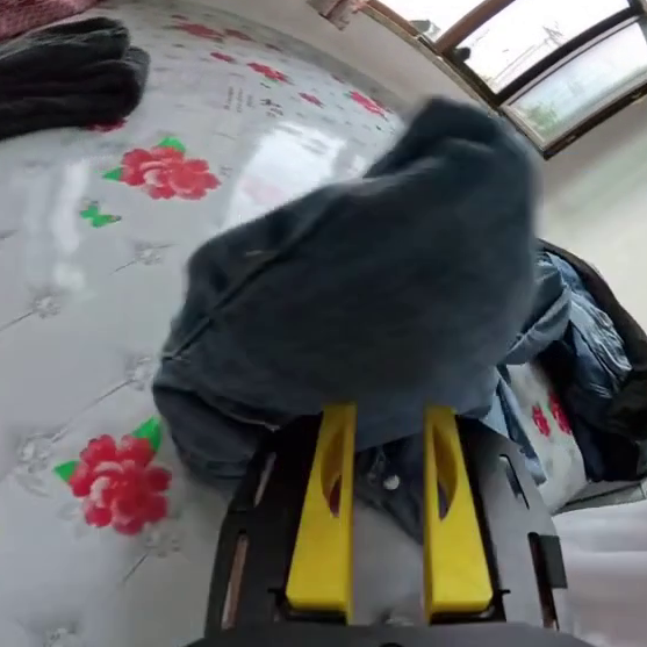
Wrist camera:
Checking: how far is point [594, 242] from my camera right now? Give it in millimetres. 1849 mm
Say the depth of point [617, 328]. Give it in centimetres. 83.5 cm
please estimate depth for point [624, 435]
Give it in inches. 27.4 in
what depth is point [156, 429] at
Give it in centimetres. 29.6 cm
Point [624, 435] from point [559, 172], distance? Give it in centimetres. 228.6 cm
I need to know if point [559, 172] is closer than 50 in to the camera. No
